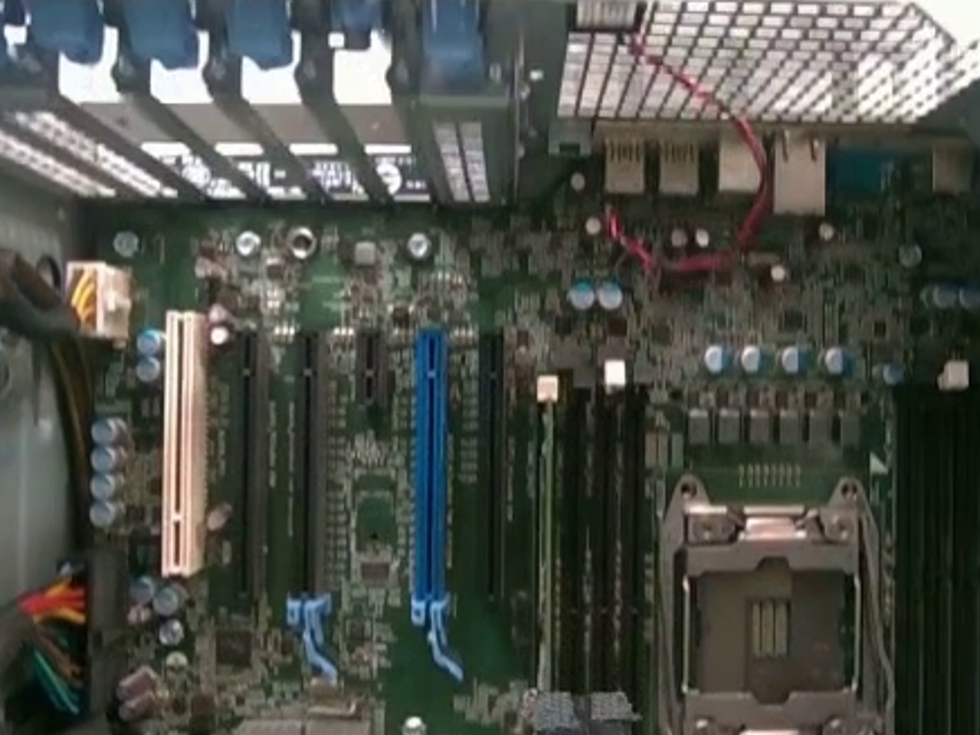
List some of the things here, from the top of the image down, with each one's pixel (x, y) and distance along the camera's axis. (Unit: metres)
red cable: [751, 223], 0.310 m
multicolored wire bundle: [82, 297], 0.277 m
white PCI slot: [187, 338], 0.293 m
blue PCIe slot: [430, 345], 0.301 m
black PCIe slot: [491, 363], 0.301 m
blue PCIe slot: [437, 374], 0.302 m
black PCIe slot: [255, 439], 0.298 m
black PCIe slot: [306, 470], 0.298 m
black RAM slot: [601, 506], 0.307 m
black RAM slot: [634, 515], 0.307 m
multicolored wire bundle: [57, 614], 0.269 m
black PCIe slot: [569, 637], 0.305 m

